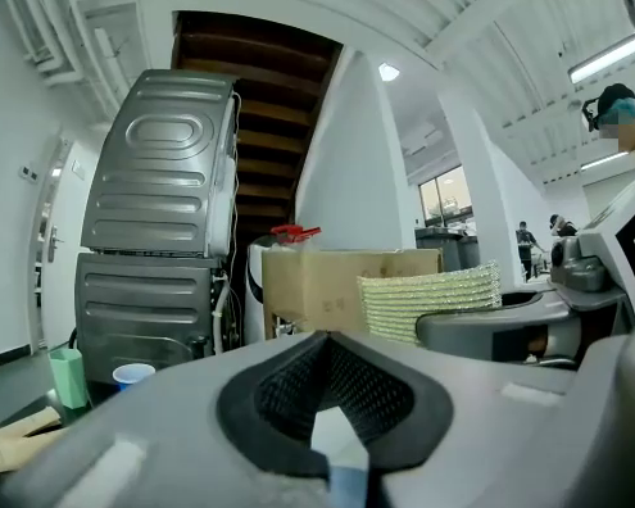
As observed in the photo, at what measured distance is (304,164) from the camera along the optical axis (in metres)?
1.842

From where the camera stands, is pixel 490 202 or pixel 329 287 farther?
pixel 490 202

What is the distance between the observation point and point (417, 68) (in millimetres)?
1035

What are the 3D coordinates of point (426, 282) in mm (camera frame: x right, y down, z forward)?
(83, 23, 136)

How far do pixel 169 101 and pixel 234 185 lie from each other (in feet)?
1.507

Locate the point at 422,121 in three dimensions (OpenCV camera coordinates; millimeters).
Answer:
(1421, -1774, 2055)

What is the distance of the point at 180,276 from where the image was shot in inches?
21.42

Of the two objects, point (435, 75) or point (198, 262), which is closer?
point (198, 262)

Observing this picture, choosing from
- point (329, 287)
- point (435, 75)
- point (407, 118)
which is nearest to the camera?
point (329, 287)

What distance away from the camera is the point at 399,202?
34.37 inches

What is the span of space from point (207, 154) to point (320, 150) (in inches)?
54.61

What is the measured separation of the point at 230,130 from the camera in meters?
0.728

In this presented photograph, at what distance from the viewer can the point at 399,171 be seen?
903 mm

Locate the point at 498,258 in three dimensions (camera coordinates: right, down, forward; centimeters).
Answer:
(125.7, 5.7, 105.1)

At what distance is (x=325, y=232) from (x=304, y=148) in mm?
863

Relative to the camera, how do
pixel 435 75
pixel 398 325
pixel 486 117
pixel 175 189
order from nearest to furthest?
1. pixel 398 325
2. pixel 175 189
3. pixel 435 75
4. pixel 486 117

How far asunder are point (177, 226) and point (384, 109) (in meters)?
1.212

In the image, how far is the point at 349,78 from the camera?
1.191 metres

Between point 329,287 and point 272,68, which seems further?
point 272,68

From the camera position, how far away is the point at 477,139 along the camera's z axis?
3.505 ft

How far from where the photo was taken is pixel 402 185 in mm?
895

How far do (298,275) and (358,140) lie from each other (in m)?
1.111

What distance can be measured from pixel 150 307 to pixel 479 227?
6.152 feet
